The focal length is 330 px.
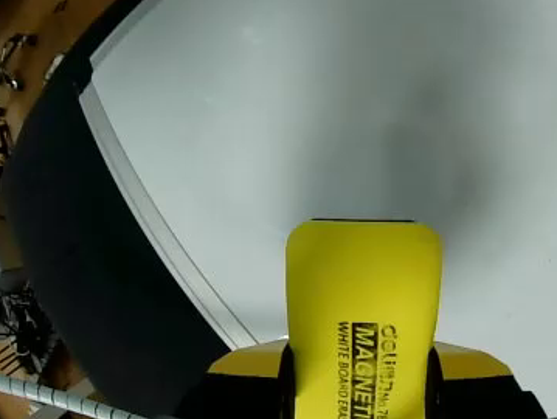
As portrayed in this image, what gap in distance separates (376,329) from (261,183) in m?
0.108

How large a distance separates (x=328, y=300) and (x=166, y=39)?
0.637 feet

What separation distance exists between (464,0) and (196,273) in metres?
0.227

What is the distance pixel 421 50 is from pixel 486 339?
168mm

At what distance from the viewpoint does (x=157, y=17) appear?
193 mm

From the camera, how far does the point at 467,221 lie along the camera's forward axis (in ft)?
0.484

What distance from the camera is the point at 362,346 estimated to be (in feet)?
0.278

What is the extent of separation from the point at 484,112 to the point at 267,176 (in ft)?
0.401

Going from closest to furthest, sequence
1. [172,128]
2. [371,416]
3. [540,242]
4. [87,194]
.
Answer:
[371,416] < [540,242] < [172,128] < [87,194]

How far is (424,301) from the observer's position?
3.25 inches

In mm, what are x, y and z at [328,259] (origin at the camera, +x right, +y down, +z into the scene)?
(14, 14, 89)

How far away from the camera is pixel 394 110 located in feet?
0.510

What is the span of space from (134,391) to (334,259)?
0.221 meters

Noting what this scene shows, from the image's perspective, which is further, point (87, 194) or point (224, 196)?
point (87, 194)

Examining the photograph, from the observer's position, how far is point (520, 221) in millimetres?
139

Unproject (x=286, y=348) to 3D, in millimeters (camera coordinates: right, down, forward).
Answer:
(1, 41, 91)

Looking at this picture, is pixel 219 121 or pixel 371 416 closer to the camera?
pixel 371 416

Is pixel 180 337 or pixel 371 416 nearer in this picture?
pixel 371 416

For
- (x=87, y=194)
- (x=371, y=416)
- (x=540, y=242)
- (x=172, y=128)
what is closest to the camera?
(x=371, y=416)

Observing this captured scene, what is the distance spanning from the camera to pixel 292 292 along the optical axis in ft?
0.300

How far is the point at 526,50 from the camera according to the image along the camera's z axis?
133mm

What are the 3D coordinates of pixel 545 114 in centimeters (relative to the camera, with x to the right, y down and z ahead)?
(14.6, -5.5, 13.2)

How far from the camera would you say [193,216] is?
186 millimetres
